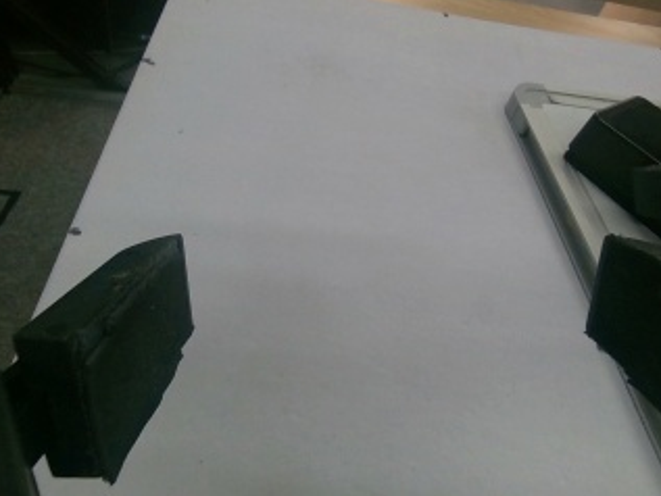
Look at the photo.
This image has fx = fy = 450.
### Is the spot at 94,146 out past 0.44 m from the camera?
yes

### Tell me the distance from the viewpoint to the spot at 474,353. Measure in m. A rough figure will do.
0.17 m

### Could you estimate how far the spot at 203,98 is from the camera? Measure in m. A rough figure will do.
0.25 m

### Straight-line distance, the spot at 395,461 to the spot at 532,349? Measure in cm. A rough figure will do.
8 cm

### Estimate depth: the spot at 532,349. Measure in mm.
180 mm

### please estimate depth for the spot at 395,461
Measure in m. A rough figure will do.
0.14 m

